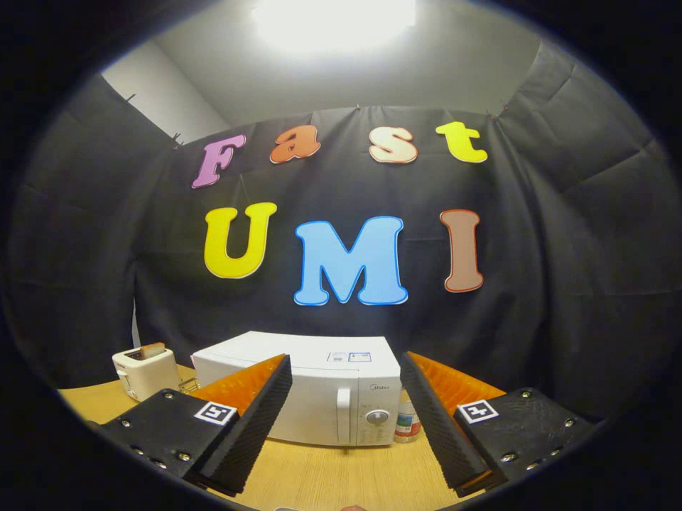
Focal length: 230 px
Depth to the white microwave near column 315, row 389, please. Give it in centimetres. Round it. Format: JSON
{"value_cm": 31}
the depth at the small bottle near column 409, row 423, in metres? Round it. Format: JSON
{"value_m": 0.30}
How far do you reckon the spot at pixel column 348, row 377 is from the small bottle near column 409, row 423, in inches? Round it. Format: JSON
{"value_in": 7}
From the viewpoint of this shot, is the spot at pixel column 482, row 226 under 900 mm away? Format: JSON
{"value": true}
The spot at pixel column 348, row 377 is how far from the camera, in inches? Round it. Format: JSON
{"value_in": 12}
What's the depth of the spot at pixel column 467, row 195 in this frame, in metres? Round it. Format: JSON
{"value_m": 0.70}
